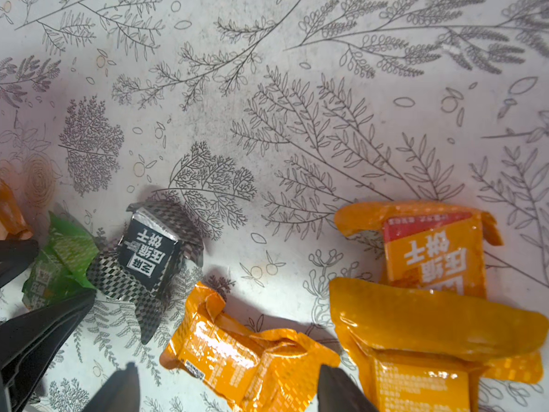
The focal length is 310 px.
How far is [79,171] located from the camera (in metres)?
0.20

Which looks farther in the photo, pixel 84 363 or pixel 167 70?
pixel 84 363

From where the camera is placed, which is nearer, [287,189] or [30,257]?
[287,189]

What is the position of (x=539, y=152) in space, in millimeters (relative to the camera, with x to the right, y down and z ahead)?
(100, -19, 139)

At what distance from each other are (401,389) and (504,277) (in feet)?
0.20

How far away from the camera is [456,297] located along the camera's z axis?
4.96 inches

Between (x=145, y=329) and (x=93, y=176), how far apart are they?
105mm

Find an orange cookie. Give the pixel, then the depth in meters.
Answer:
[247,388], 0.160 meters

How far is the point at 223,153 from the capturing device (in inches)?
6.79

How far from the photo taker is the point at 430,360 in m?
0.13

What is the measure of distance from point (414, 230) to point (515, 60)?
0.240 ft

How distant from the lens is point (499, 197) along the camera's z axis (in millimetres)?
142

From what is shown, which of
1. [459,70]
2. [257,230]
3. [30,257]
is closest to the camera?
[459,70]

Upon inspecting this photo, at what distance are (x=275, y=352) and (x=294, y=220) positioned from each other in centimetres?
6.3

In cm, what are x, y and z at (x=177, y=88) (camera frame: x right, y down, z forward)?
(-5.8, -6.4, 17.8)

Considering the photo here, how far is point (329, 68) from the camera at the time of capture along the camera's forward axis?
0.16 m

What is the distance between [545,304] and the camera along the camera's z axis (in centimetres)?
14.0

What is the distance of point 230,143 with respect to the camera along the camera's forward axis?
0.562ft
